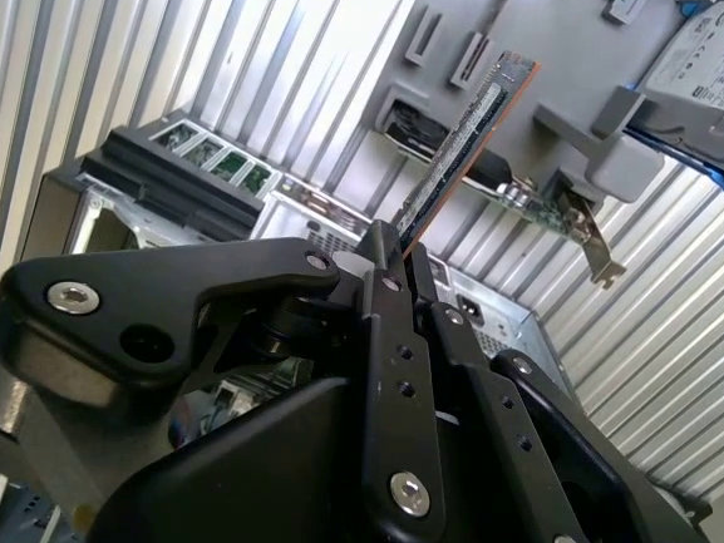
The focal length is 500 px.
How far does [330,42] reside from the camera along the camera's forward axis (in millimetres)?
357

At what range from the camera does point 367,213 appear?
417 mm

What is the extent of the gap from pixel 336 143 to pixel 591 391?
35.3 cm

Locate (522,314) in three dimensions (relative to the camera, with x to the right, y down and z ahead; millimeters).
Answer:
(146, 39, 448)

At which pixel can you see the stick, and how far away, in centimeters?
(466,147), 13.3 centimeters

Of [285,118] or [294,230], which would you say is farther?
[285,118]

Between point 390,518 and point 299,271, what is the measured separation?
53 millimetres

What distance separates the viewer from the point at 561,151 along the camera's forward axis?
0.381m

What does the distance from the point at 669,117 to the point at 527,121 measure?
0.312ft

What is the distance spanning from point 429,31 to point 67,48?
26.8cm

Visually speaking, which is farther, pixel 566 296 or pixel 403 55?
pixel 566 296

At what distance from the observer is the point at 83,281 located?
7.1cm

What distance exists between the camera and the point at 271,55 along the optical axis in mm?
364

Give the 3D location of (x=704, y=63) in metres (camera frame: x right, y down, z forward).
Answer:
(0.209, -0.127, 0.296)

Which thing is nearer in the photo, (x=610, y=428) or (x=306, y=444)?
(x=306, y=444)

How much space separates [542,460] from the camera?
3.13 inches

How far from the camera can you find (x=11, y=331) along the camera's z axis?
6.3cm

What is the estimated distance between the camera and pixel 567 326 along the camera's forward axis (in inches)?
18.16
